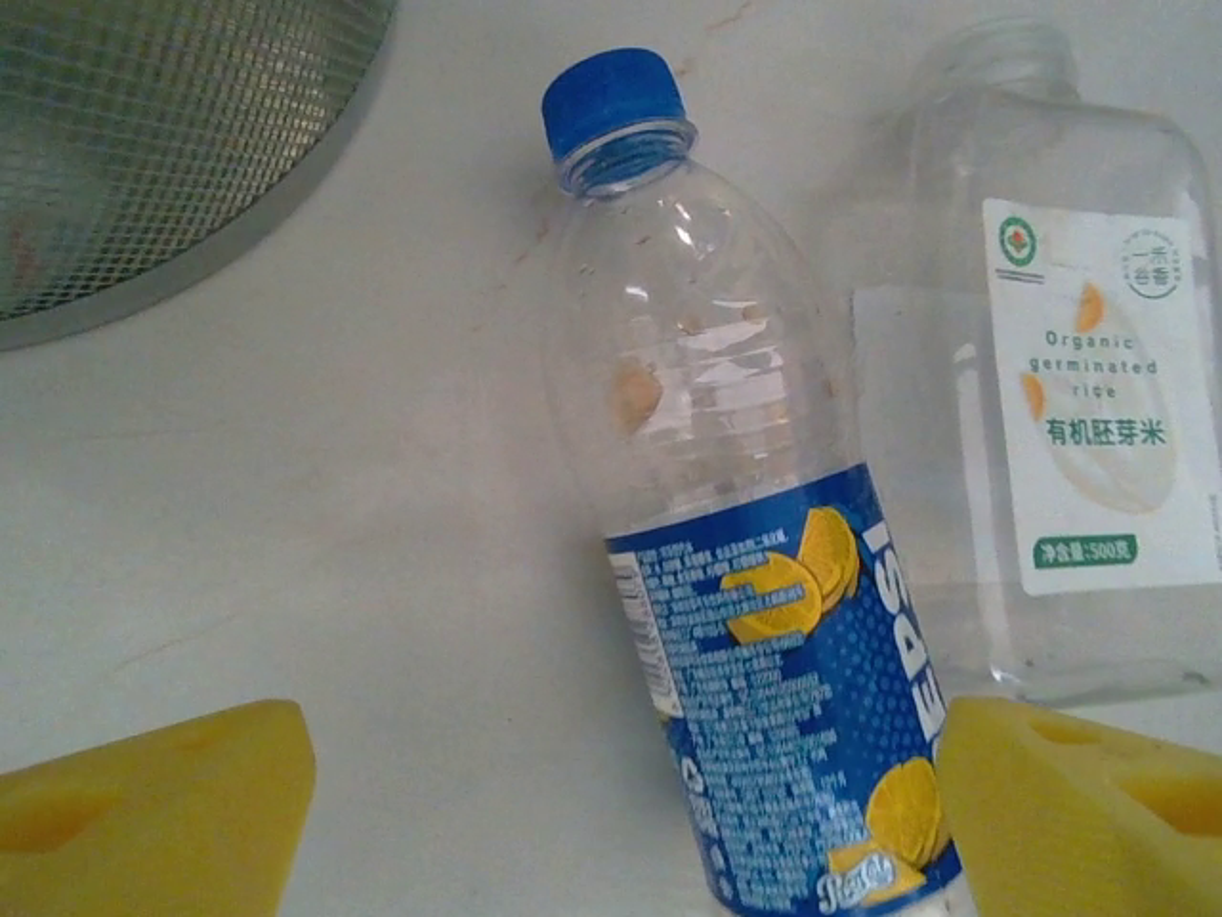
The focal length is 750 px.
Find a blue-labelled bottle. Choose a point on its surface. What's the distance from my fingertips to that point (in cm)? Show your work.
Where the fingertips would meet: at (624, 737), depth ~ 9.4 cm
Blue-labelled bottle: at (764, 575), depth ~ 13.3 cm
Ahead = object depth - fingertip depth = 13.3 - 9.4 = 3.9 cm
Right of the fingertips ~ 2.6 cm
Down from the fingertips ~ -1.4 cm
Straight-line distance = sqrt(ahead**2 + right**2 + down**2) = sqrt(3.9**2 + 2.6**2 + (-1.4)**2) = 4.9 cm
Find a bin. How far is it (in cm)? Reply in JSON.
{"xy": [174, 172], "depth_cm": 14.6}
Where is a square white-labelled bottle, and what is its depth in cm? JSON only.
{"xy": [1070, 383], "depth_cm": 16.5}
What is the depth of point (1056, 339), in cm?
16.5
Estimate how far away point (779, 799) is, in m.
0.134
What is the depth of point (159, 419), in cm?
16.2
